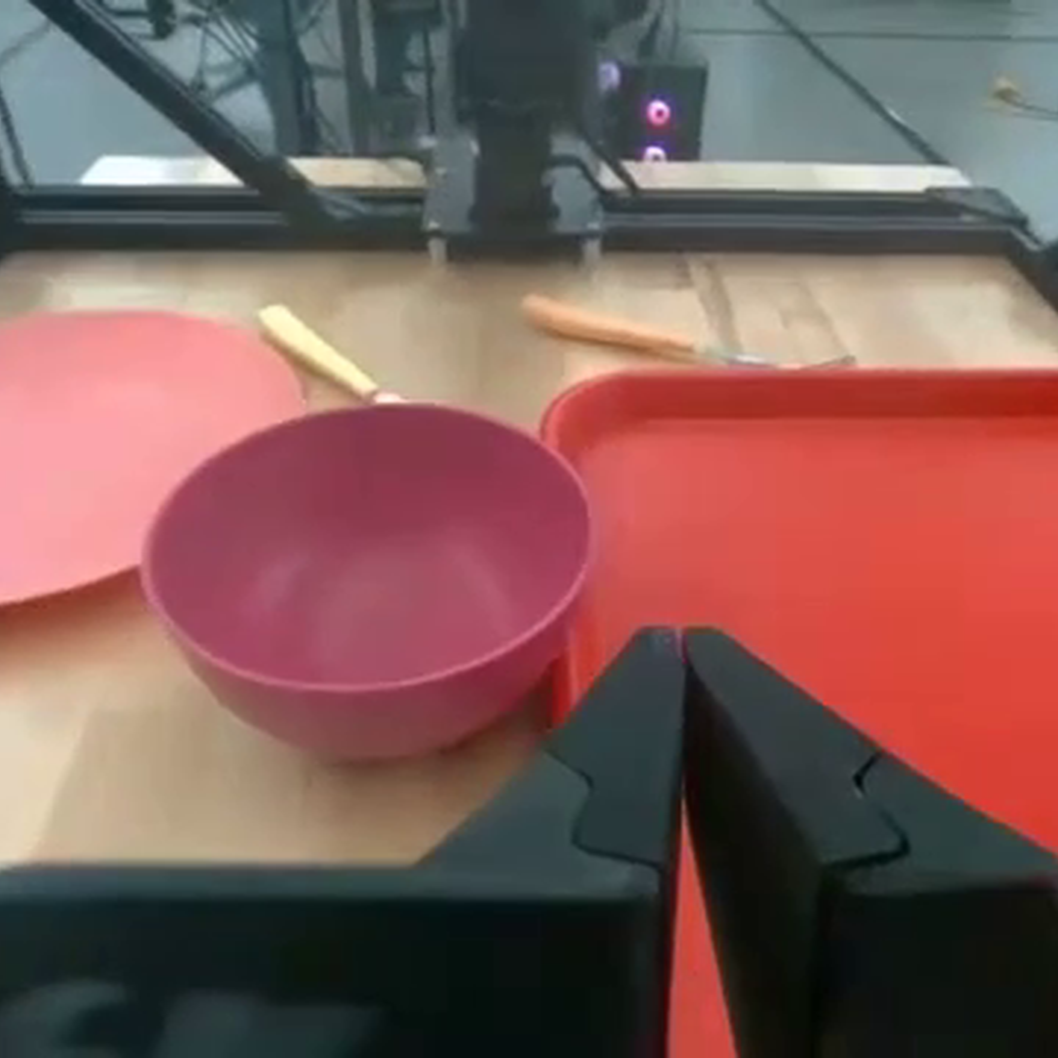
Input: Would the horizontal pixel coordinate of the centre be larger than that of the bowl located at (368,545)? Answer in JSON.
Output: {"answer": "yes"}
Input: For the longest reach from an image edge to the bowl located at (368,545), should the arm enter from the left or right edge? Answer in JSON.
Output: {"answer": "right"}
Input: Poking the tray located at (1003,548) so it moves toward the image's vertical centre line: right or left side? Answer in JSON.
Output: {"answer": "right"}
